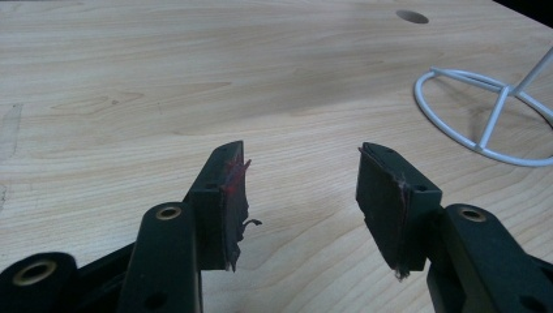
In terms of distance to the camera, between point column 210, row 68 and point column 25, row 136 the larger belongs to point column 210, row 68.
Along the camera's viewing axis, point column 253, row 142 is 20.5 cm out.
Seen from the camera, point column 472, row 16 lies at a depth of 46.4 cm.
Point column 43, row 180 appears at a camera distance of 16.3 cm.
Subtracting the depth of point column 371, row 210 from that of point column 531, row 28 gives 36.4 cm.
The direct distance between point column 253, row 142 and point column 25, row 136 works out to 14.8 cm.
Measured point to point, point column 210, row 68 and point column 43, row 180 are 15.7 cm apart.
